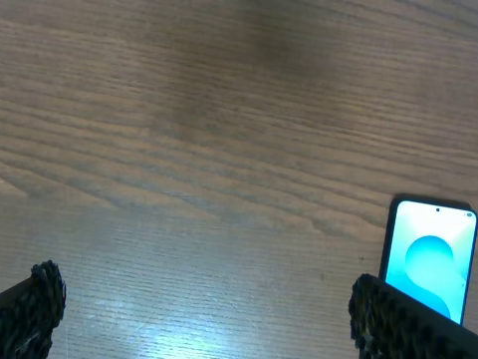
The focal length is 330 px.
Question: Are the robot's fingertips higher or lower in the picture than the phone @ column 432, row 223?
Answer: lower

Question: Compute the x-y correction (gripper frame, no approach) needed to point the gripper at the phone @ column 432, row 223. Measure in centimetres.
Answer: right: 19.2, down: 8.2

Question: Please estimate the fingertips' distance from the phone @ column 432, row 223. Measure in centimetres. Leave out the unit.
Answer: 26.4

